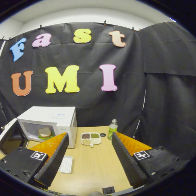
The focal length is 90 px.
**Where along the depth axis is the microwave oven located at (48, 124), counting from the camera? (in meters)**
Estimated at 0.444 meters.

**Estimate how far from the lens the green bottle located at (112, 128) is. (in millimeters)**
Its depth is about 586 millimeters.

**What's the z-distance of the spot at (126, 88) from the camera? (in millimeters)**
Around 921 millimeters.

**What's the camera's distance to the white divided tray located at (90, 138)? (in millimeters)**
Its depth is about 638 millimeters.

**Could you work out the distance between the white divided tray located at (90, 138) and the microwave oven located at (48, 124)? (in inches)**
About 14.5 inches.

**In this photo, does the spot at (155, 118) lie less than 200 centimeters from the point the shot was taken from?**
yep

